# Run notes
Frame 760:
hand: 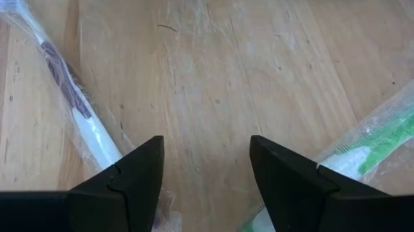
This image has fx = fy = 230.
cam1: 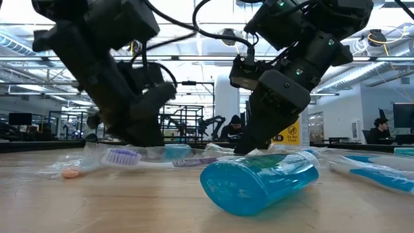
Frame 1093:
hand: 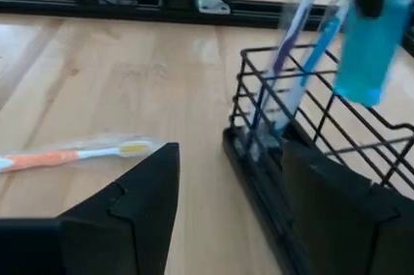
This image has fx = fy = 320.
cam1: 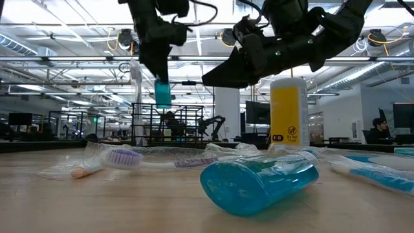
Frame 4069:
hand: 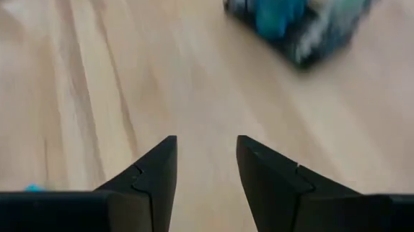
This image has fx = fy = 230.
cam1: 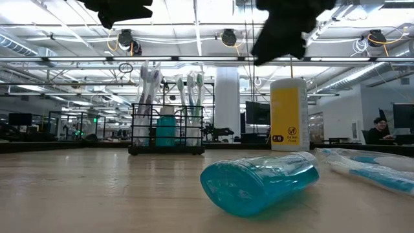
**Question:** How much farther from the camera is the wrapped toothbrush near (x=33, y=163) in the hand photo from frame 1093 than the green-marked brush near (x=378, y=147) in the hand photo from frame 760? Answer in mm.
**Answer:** 157

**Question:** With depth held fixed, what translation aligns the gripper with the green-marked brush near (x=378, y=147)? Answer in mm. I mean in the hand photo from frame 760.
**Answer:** right 79, then down 0

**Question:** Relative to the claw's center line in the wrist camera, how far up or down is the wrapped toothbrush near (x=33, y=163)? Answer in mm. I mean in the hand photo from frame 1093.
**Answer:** down 86

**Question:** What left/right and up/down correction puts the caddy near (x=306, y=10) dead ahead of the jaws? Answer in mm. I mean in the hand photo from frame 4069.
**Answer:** right 143, then up 65

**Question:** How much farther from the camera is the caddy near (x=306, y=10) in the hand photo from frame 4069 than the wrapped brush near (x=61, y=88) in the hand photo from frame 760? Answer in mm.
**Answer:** 158

